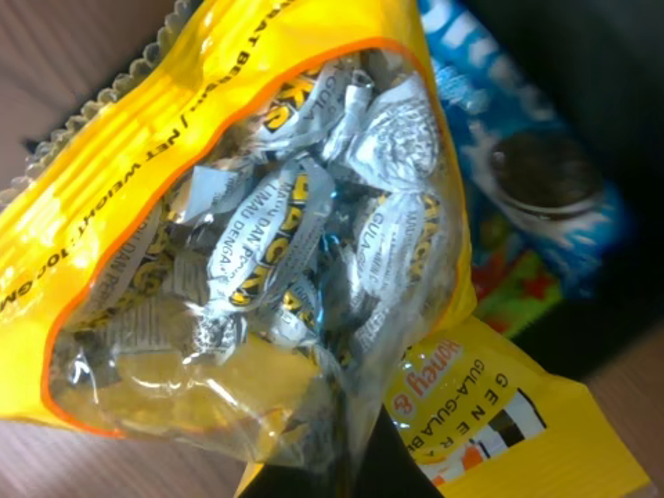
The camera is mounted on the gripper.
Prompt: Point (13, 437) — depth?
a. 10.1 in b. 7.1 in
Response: a

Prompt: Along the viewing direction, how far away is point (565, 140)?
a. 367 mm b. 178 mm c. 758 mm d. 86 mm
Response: b

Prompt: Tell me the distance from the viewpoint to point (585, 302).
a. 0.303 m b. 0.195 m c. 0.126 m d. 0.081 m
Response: b

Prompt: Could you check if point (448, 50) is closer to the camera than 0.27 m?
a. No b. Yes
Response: b

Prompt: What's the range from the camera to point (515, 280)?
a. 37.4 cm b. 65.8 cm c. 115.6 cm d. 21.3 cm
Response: d

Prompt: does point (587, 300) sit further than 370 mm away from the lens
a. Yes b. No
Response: b

